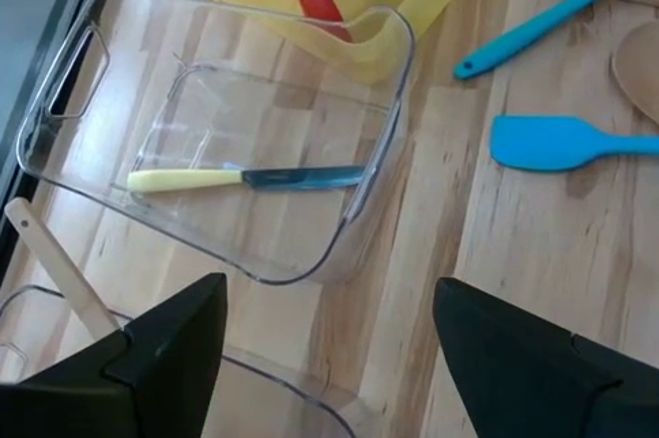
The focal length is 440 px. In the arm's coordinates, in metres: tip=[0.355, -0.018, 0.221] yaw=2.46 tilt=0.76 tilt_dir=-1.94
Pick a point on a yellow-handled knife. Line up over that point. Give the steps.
Yellow-handled knife: at (249, 178)
Spot straight below the gripper: (393, 360)
Error right in the image ~ -0.103 m
Error up in the image ~ 0.144 m
Image right, in the arm's axes = (cos(yaw), sin(yaw)) = (cos(2.46), sin(2.46)) = (-0.777, 0.630)
Image up, in the arm's axes = (-sin(yaw), cos(yaw)) = (-0.630, -0.777)
Move = error right * image right + error up * image up = -0.103 * (-0.777, 0.630) + 0.144 * (-0.630, -0.777) = (-0.011, -0.177) m
Goal = tip + move = (0.355, -0.018) + (-0.011, -0.177) = (0.344, -0.195) m
Distance to move = sqrt((-0.011)**2 + (-0.177)**2) = 0.177 m
Lined up to begin with (within 0.02 m)? 0.177 >= 0.02, so no
